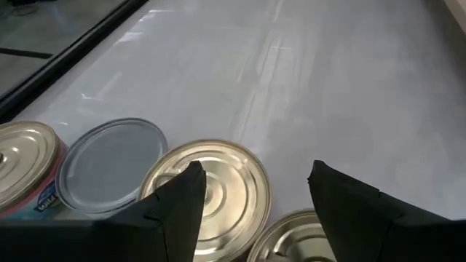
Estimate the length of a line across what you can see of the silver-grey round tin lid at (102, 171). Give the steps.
Physical size: about 8.6 cm
Edge pixels: (78, 210), (137, 118)
Size in pixels = sqrt((137 - 78)^2 + (210 - 118)^2) = 109 px
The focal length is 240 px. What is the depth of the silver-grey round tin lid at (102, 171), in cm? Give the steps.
Distance from the camera = focal length * physical size / size in pixels = 240 * 8.6 / 109 = 18.9 cm
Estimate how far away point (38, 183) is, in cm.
17.3
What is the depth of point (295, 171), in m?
0.205
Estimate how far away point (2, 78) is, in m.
1.793
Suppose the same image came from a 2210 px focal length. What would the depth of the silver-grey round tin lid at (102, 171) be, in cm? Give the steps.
Distance from the camera = focal length * physical size / size in pixels = 2210 * 8.6 / 109 = 174.4 cm
